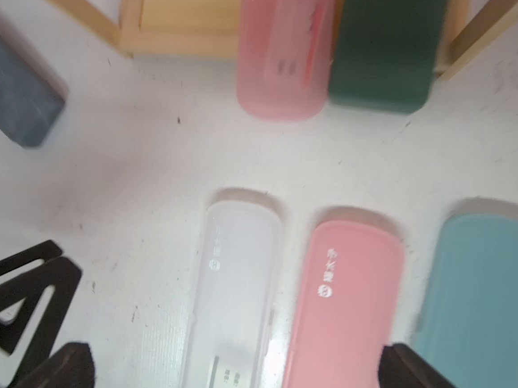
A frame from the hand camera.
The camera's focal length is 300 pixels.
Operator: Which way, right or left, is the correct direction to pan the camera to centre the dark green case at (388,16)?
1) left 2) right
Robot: 2
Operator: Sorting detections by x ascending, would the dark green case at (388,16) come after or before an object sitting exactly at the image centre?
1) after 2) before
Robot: 1
